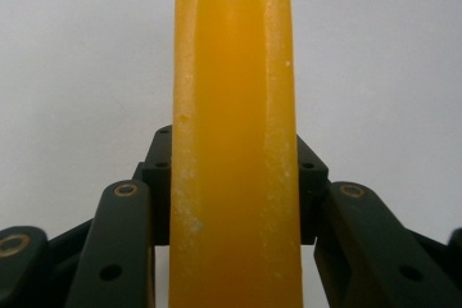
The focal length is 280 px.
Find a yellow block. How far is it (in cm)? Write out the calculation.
Pixel: (234, 240)
Endpoints: (173, 154), (295, 154)
Size in the image = 295 - 173 = 122 px
Actual size ≈ 3.3 cm
Depth = focal length · actual size / size in the image = 280 · 3.3 / 122 = 7.6 cm
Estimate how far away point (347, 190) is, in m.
0.076
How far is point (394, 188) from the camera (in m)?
0.170
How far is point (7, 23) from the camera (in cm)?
17.4
